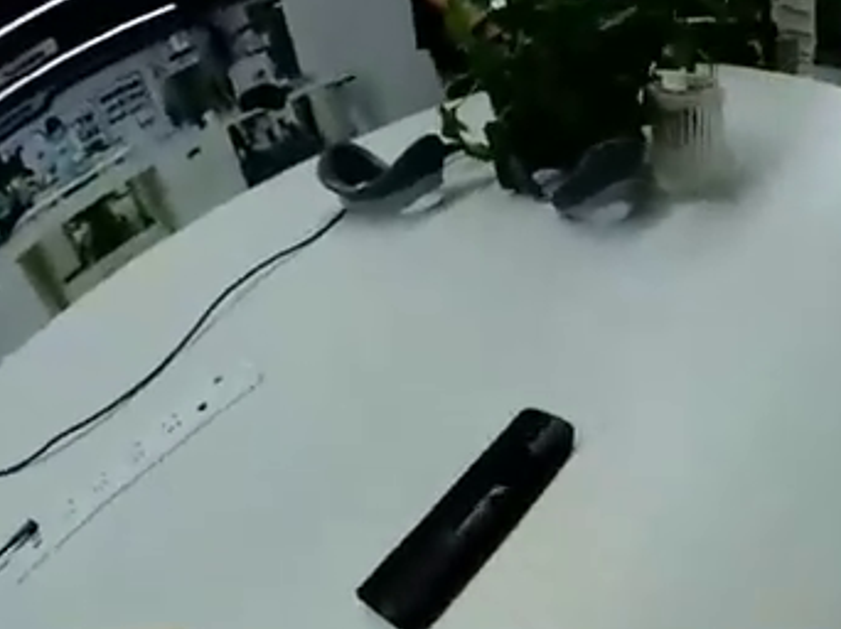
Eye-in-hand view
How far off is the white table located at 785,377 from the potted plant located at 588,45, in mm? About 394 mm
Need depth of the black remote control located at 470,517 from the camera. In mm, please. About 266 mm
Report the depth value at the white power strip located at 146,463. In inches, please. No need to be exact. About 14 in
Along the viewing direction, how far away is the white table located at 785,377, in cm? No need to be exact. About 30 cm
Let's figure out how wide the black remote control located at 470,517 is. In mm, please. About 42 mm
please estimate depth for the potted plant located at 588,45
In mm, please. About 451 mm
